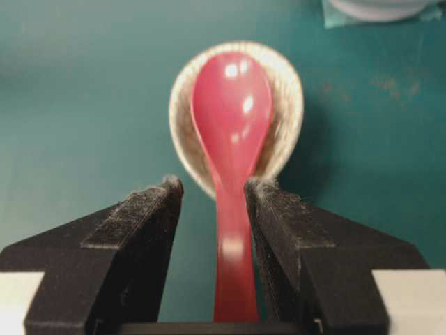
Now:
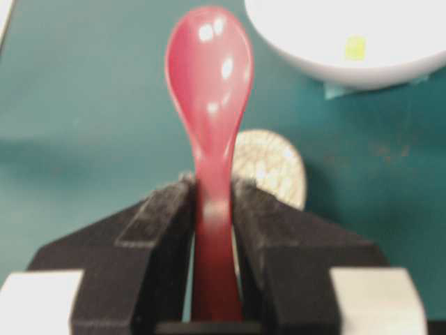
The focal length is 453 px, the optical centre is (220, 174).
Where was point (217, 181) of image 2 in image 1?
moved
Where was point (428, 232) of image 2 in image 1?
[440, 173]
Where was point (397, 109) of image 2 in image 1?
[406, 43]
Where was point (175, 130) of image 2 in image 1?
[145, 45]
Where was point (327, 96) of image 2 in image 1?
[327, 24]
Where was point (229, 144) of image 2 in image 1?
moved
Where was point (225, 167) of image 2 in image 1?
moved
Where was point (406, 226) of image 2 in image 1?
[414, 165]
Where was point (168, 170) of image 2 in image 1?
[135, 88]
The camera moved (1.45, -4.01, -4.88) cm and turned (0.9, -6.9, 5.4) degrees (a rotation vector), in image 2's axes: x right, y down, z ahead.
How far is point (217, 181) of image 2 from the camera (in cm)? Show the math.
Match in image 1: it moved, so can't triangulate
Depth ≈ 16.1 cm
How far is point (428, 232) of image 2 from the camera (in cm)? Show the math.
Match in image 1: (440, 173)
Lens distortion: small
Corrected for the turn = (440, 173) rotated by (-0.9, 6.9, -5.4) degrees = (511, 155)
Parallax in x = 511 - 428 = 83 px
Pixels from centre = 511 - 220 = 291 px
Depth = (focal length · move right - pixels from centre · move ahead) / parallax = (453 · 1.45 - 291 · (-4.88)) / 83 = (656.85 - (-1420.08)) / 83 = 2076.93 / 83 = 25.0 cm
